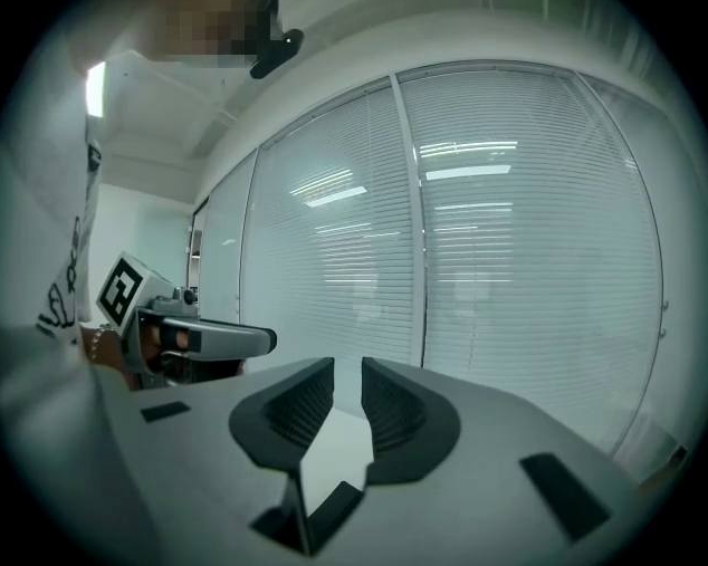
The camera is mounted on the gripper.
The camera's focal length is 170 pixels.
(1) Checking: how far is pixel <233, 308> from my camera right now? Give it in centimetres. Roughly is fine. Answer in JSON.
Solution: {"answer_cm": 102}
(2) How far away does pixel <351, 357> sit from the point where this was shot? Give it in centimetres. Roughly is fine. Answer in JSON.
Solution: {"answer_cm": 61}
(3) Out of pixel <458, 220> and pixel <226, 226>, which is closer in? Answer in JSON.
Solution: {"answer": "pixel <458, 220>"}
(4) What's the 3D distance pixel <458, 220> to pixel <226, 226>? Give it in centimetres. Roughly is fine. Answer in JSON.
Solution: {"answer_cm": 158}
